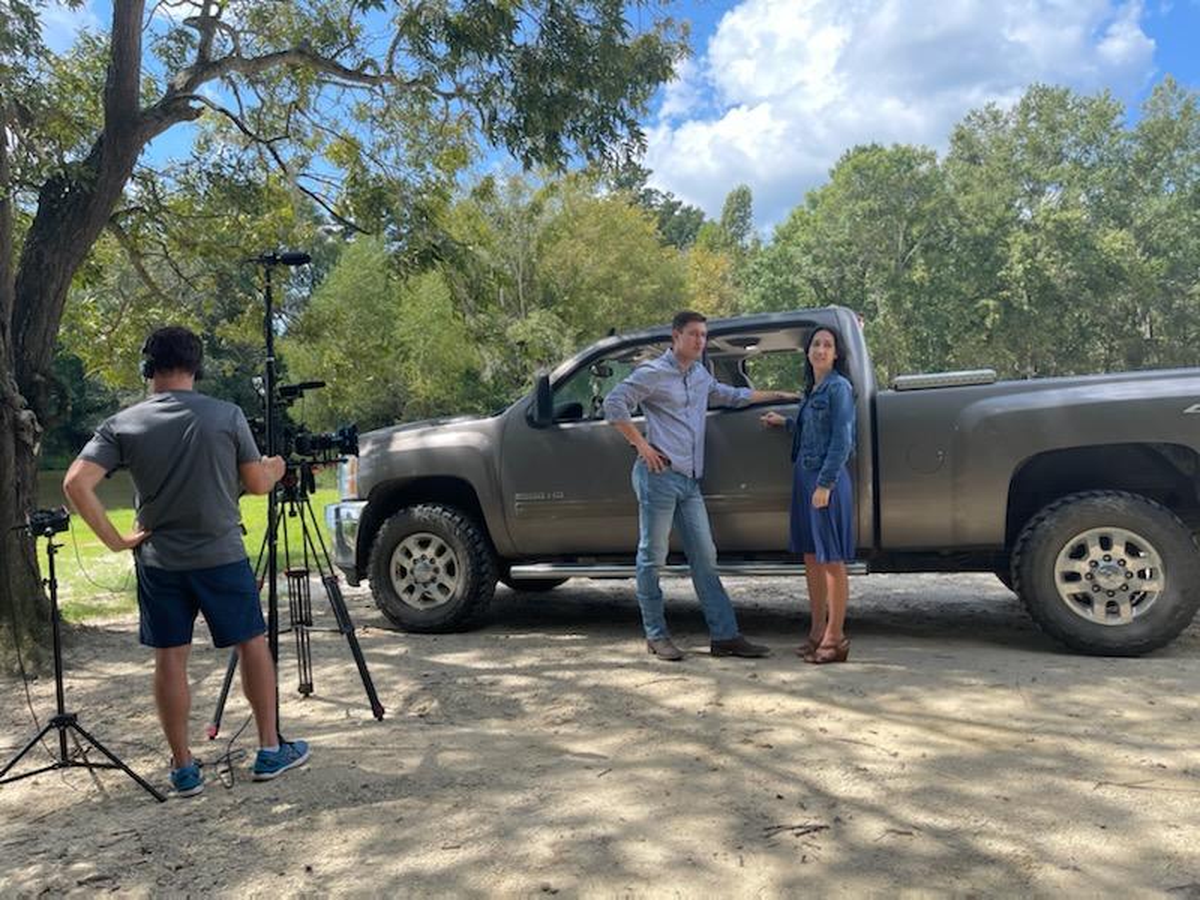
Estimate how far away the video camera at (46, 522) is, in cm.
345.1
